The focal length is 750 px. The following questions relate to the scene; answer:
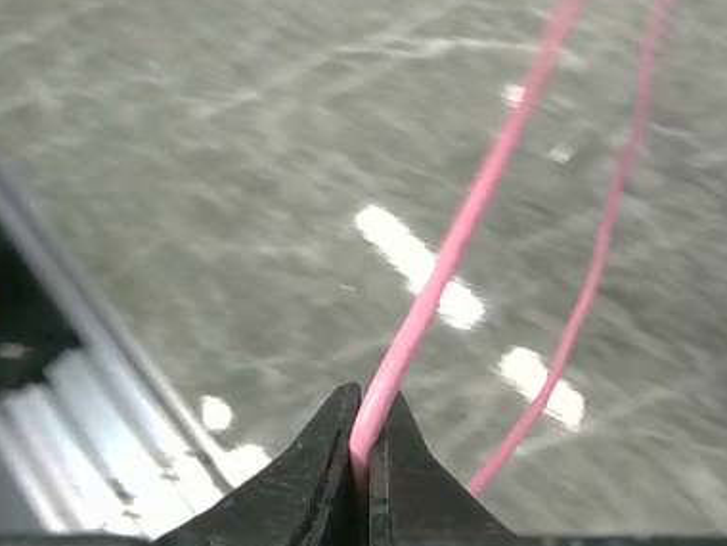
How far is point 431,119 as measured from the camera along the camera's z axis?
18.37 inches

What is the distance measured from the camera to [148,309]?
18.29 inches

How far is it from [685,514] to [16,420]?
379 mm

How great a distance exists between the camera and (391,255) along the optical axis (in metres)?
0.437

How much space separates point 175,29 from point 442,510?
525mm

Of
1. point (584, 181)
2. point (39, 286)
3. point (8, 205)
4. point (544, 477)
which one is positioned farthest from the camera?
point (8, 205)

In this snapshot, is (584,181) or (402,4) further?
(402,4)

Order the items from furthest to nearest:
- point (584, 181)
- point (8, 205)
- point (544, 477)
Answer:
point (8, 205)
point (584, 181)
point (544, 477)

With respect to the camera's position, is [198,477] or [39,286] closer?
[198,477]

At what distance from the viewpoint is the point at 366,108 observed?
48.2 centimetres

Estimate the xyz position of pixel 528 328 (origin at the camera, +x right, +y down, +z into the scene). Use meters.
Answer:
(0.089, 0.030, 0.401)

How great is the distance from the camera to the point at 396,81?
0.484 metres

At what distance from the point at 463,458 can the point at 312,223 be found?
0.169 meters

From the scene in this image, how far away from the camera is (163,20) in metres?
0.555

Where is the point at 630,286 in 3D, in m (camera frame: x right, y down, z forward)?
(0.142, 0.007, 0.396)

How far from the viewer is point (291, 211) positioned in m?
0.466

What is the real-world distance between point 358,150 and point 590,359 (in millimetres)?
191

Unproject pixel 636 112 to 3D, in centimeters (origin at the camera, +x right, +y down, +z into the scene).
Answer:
(15.8, -9.3, 43.5)

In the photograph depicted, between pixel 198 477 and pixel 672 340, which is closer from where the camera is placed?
pixel 672 340

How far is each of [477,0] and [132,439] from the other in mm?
346

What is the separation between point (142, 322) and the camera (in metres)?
0.462

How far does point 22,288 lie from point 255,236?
0.508 ft

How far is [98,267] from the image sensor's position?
48.6 cm
